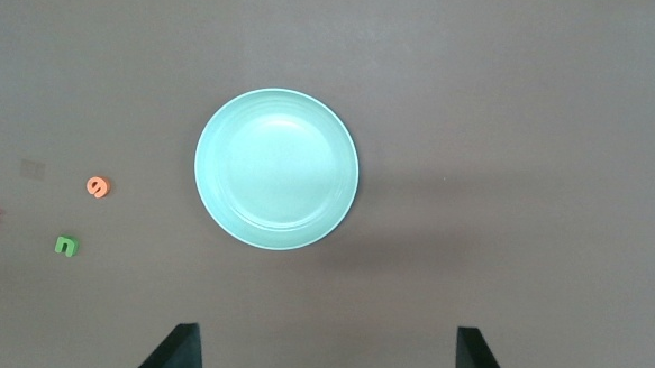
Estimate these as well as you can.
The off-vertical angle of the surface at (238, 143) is 84 deg.
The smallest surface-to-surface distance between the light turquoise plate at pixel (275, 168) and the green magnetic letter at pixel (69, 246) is 18.8 cm.
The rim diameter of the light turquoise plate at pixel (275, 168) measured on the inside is 18.7 cm.
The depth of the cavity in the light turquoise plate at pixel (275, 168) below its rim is 2.0 cm.
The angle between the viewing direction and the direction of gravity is 11 deg.
